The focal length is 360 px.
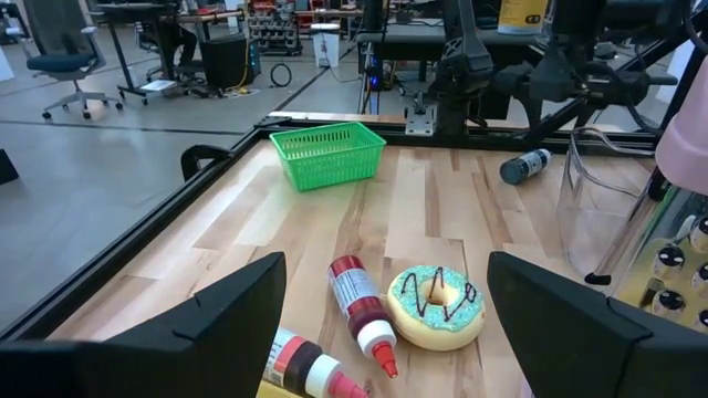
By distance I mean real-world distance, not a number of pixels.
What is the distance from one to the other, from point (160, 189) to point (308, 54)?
4218 millimetres

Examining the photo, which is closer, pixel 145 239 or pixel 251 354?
pixel 251 354

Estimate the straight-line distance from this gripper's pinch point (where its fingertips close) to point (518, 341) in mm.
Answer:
40

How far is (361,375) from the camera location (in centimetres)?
27.0

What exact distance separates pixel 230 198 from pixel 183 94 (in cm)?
432.6

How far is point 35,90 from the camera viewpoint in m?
4.255

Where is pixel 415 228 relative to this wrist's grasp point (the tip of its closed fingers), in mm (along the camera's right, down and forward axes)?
(60, 13, 327)

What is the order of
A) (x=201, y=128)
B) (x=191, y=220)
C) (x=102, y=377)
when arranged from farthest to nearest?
(x=201, y=128) → (x=191, y=220) → (x=102, y=377)

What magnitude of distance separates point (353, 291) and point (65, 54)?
4.196m

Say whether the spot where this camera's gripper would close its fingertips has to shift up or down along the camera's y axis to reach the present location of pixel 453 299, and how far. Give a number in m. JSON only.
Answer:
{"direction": "down", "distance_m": 0.062}

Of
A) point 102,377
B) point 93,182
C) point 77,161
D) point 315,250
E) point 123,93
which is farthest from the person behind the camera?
point 123,93

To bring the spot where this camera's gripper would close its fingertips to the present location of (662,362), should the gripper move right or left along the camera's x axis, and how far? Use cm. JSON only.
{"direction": "right", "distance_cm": 3.6}

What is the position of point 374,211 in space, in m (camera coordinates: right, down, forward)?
(0.022, 0.012, 0.470)

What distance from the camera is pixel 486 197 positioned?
1.634 ft

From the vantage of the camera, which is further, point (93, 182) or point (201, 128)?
point (201, 128)

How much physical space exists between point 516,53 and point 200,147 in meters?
0.765

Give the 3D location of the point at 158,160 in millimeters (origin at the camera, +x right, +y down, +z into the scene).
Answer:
(-1483, -310, 2660)

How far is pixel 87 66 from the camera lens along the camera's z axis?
129.21 inches

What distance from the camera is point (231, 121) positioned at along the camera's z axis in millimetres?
3384

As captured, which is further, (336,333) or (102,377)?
(336,333)

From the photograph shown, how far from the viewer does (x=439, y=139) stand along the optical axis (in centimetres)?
65.2

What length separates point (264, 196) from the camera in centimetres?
50.8

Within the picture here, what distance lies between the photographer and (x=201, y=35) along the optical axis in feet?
13.090

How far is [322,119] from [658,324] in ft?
2.539

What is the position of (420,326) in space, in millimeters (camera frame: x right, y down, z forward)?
(49, 96, 276)

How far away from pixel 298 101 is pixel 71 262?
2.667m

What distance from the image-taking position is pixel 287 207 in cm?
48.4
